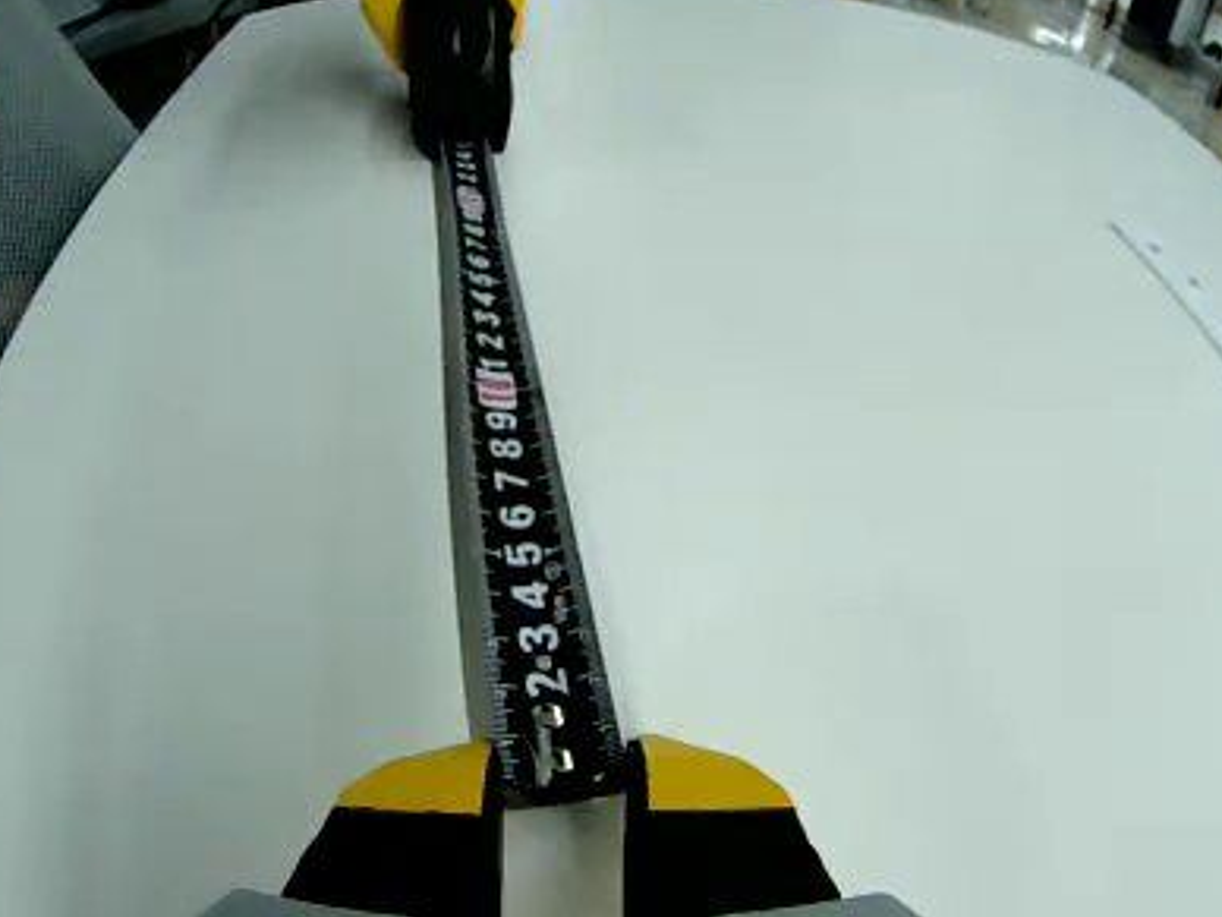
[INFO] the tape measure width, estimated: 2.6 centimetres
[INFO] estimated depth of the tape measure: 13.3 centimetres
